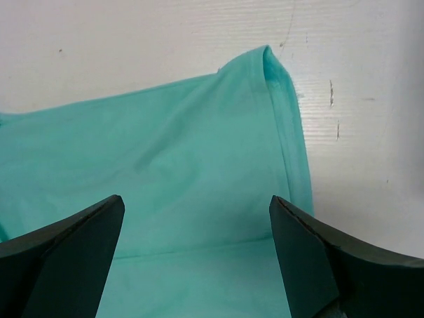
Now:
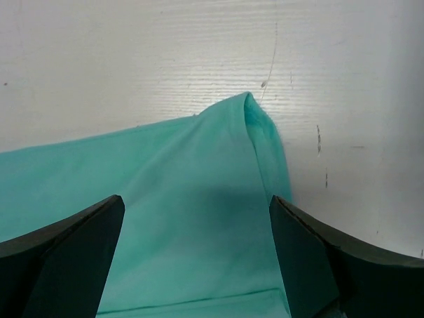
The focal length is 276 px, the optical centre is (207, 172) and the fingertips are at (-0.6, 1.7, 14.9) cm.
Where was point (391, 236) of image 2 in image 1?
[400, 186]
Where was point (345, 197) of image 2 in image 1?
[356, 148]
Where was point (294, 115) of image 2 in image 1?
[309, 70]
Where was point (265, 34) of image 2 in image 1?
out of view
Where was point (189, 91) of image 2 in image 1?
[216, 48]
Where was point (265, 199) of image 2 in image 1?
[280, 148]
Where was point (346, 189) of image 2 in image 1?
[357, 140]
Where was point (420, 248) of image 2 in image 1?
out of view
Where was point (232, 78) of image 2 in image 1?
[255, 35]
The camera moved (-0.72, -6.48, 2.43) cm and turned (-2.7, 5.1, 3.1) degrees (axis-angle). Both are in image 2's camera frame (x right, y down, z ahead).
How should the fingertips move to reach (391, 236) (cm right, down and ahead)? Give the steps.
Same point in image 1: (400, 186)
Lens distortion: small
With the camera's turn undone = (400, 186) rotated by (2.7, -5.1, -3.1) degrees = (366, 163)
Parallax in y = 163 - 236 = -73 px
Pixels from centre = 163 - 172 = -9 px
Depth = (focal length * move down - pixels from centre * move ahead) / parallax = (276 * (-6.48) - (-9) * 2.43) / (-73) = (-1788.48 - (-21.87)) / (-73) = -1766.61 / (-73) = 24.2 cm
Right of the camera ≈ 16.4 cm
Down from the camera ≈ 5.7 cm
Offset = (right, down, depth) - fingertips = (16.4, 5.7, 24.2) - (-0.6, 1.7, 14.9) = (17.0, 4.0, 9.3) cm
If I closed now, would that point be between the fingertips? no
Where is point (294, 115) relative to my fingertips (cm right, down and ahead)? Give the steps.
Same point in image 1: (309, 70)
Lens distortion: small
With the camera's turn undone = (309, 70) rotated by (2.7, -5.1, -3.1) degrees = (278, 53)
Parallax in y = 53 - 115 = -62 px
Pixels from centre = 53 - 172 = -119 px
Depth = (focal length * move down - pixels from centre * move ahead) / parallax = (276 * (-6.48) - (-119) * 2.43) / (-62) = (-1788.48 - (-289.17)) / (-62) = -1499.31 / (-62) = 24.2 cm
Right of the camera = (x - centre x) * depth / focal length = (294 - 207) * 24.2 / 276 = 7.6 cm
Down from the camera = (y - centre y) * depth / focal length = (115 - 172) * 24.2 / 276 = -5.0 cm
Offset = (right, down, depth) - fingertips = (7.6, -5.0, 24.2) - (-0.6, 1.7, 14.9) = (8.2, -6.7, 9.3) cm
If I closed now, would that point be between the fingertips? no
